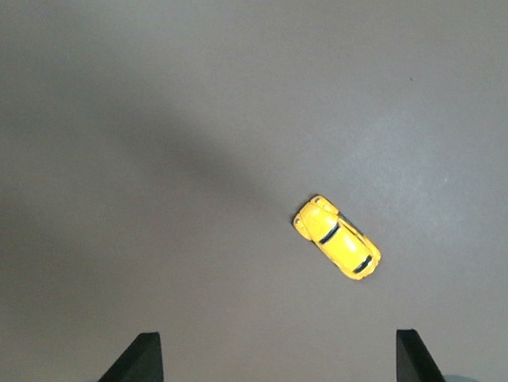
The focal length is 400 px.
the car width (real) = 43 millimeters
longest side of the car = 106 millimeters
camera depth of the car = 417 millimeters
